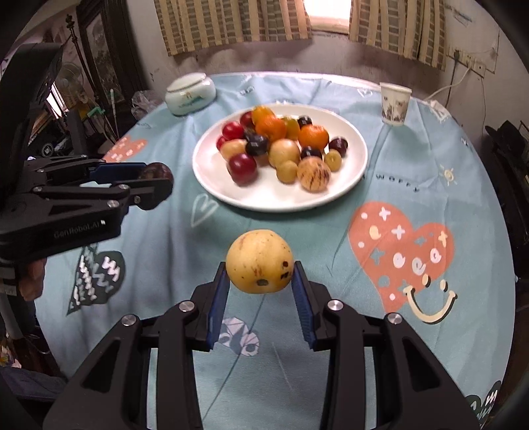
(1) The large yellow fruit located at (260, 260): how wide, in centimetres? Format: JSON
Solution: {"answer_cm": 3.7}
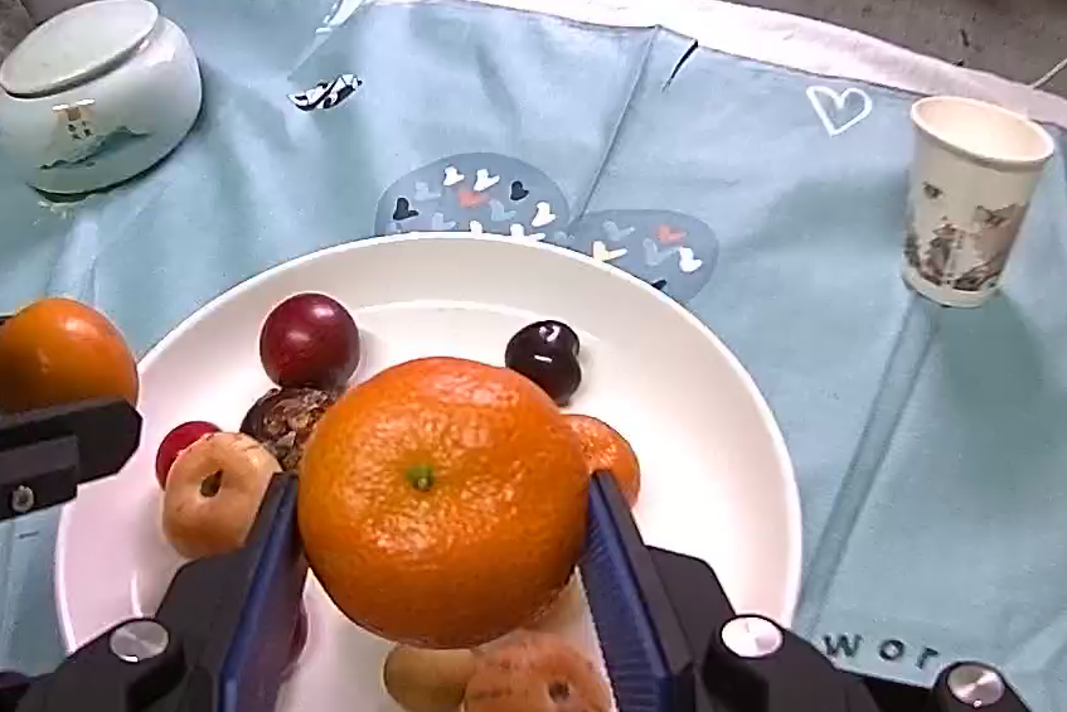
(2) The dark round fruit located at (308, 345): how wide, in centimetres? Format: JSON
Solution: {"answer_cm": 3.9}
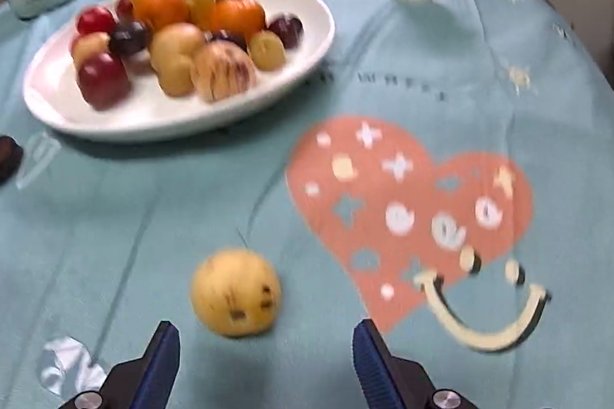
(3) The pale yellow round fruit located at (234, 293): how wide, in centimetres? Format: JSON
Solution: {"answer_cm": 3.8}
